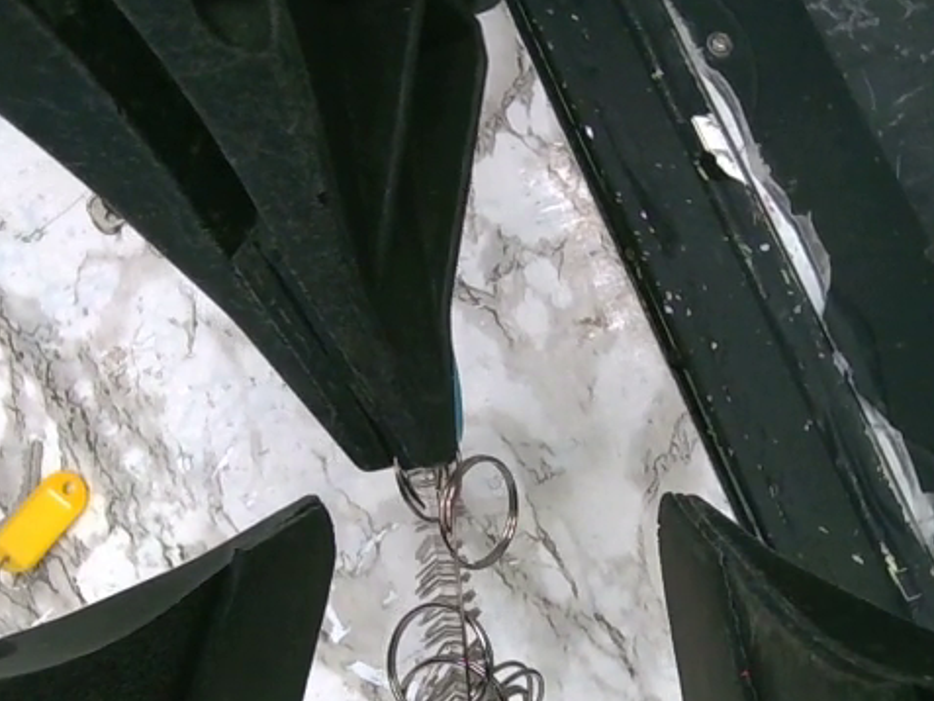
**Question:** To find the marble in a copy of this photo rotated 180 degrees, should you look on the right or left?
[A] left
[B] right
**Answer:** B

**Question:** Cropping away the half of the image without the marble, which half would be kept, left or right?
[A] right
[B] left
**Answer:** B

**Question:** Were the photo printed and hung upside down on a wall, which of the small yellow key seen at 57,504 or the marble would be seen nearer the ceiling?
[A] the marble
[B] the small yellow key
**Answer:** B

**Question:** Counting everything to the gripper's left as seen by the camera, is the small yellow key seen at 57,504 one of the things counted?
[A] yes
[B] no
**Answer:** A

